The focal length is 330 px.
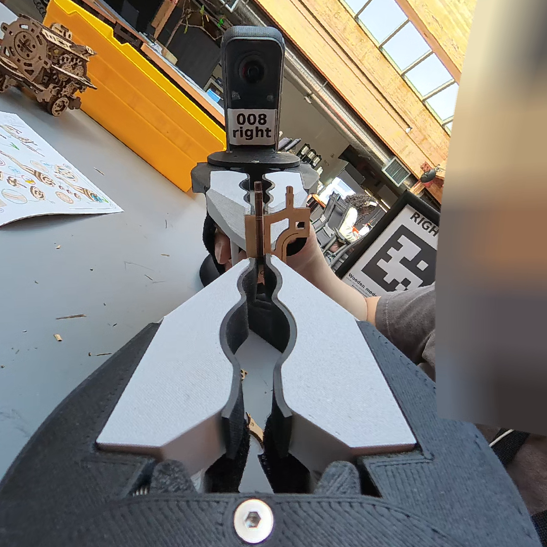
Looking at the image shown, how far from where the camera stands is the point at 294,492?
204 millimetres

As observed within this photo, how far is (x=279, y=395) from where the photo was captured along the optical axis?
0.07 meters

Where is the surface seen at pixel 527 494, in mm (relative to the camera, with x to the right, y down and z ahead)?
(177, 155, 232)

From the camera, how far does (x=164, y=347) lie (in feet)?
0.28

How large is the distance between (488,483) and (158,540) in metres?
0.06

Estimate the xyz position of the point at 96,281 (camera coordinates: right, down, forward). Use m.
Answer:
(-0.130, 0.006, 0.237)

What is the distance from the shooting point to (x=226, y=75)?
248mm

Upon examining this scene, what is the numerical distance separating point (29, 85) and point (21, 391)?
36.2cm

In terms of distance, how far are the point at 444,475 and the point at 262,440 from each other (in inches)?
7.73

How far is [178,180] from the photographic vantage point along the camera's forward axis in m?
0.55

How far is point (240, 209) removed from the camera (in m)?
0.18

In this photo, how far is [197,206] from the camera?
1.813ft

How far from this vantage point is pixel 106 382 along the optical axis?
75 mm

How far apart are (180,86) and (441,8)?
3540mm

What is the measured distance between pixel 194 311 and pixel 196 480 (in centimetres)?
4.5

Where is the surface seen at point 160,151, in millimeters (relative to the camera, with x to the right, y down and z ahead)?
(-179, -189, 523)

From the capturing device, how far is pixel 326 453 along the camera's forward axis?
65 mm

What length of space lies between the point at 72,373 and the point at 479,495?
18.2 cm
